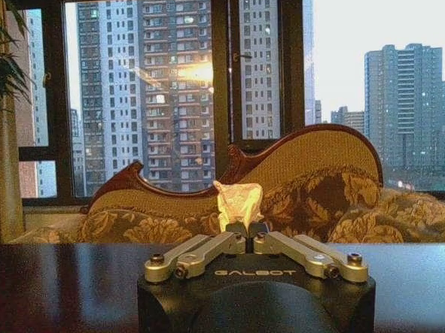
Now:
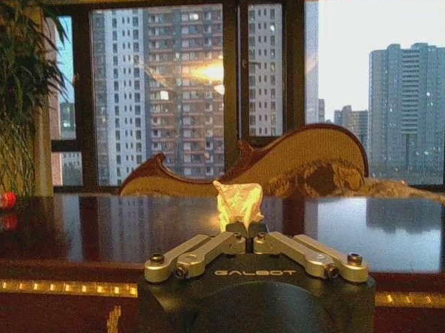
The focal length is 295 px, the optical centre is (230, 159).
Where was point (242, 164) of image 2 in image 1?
[233, 173]
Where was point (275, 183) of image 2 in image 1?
[272, 197]
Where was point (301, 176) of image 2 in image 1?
[304, 188]
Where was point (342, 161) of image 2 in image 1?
[354, 169]
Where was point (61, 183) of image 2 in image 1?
[36, 195]
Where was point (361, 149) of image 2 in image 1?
[374, 154]
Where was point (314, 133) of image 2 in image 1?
[318, 135]
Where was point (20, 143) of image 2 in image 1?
out of view
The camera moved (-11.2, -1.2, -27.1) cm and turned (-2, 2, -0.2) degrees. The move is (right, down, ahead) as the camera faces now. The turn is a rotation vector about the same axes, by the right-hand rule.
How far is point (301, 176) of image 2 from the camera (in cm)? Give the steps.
Match in image 1: (304, 188)
Lens distortion: small
Corrected for the turn = (304, 188) rotated by (2, -2, 0.2) degrees = (293, 178)
Shift in x = 293 − 301 = -8 px, too small to triangulate
Depth ≈ 154.1 cm
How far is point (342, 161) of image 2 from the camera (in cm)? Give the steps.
Match in image 1: (354, 169)
Lens distortion: small
Corrected for the turn = (354, 169) rotated by (2, -2, 0.2) degrees = (342, 159)
Shift in y = 159 − 161 = -2 px, too small to triangulate
Depth ≈ 152.7 cm
